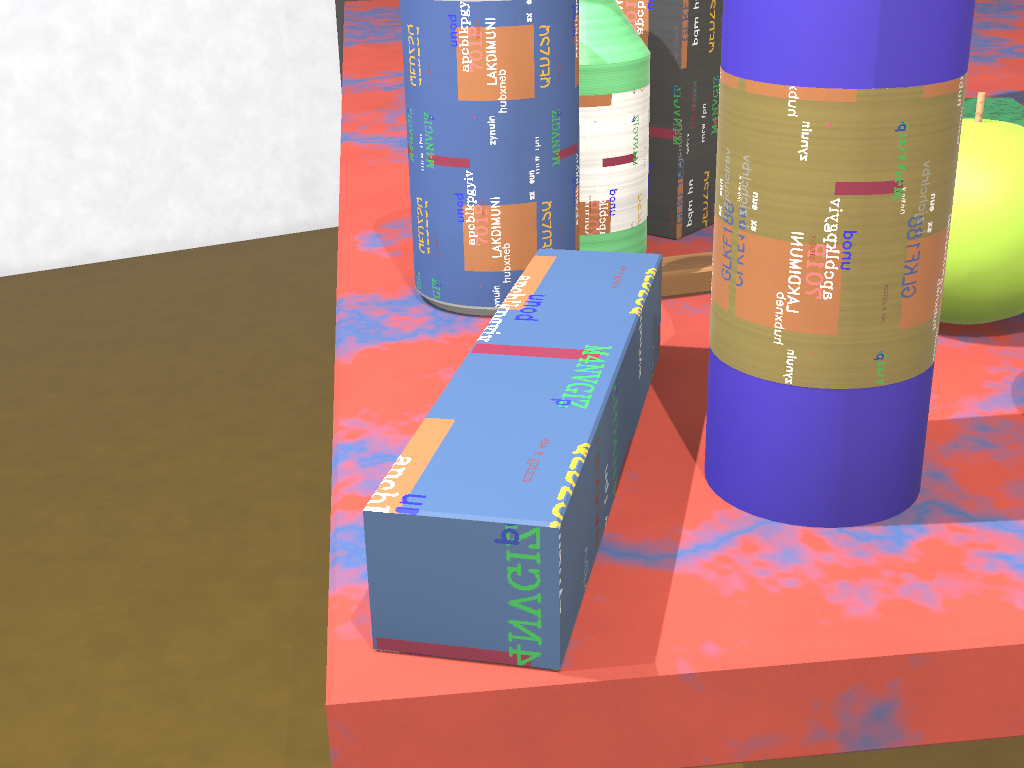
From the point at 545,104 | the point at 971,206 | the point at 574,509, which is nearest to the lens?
the point at 574,509

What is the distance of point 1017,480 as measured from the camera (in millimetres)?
367

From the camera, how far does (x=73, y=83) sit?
352.0cm

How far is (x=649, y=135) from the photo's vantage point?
57.6cm

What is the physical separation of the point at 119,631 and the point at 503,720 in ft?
5.978

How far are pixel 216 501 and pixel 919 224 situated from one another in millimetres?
2160

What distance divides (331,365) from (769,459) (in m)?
2.658

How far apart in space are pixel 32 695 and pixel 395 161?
4.536ft

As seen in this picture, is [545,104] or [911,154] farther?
[545,104]

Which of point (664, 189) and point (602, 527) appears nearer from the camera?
point (602, 527)

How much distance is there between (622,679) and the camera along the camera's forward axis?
0.289 metres

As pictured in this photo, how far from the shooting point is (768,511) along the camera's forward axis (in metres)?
0.349

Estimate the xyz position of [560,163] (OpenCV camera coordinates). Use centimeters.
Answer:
(1.8, -8.2, 48.5)

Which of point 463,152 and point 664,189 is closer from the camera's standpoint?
point 463,152

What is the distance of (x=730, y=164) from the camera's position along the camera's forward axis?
0.327 metres

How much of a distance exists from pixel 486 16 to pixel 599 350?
152 millimetres

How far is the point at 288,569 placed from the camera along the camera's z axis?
7.027ft

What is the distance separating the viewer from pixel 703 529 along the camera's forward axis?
1.134 feet

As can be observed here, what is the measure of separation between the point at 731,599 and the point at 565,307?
0.118m

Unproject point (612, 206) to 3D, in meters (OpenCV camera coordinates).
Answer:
(0.042, -0.074, 0.543)

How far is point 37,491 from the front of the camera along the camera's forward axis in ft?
7.931

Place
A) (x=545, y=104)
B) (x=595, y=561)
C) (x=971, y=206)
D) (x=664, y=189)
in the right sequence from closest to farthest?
(x=595, y=561), (x=971, y=206), (x=545, y=104), (x=664, y=189)

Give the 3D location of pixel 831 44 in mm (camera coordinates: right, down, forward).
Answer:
(73, -77, 297)
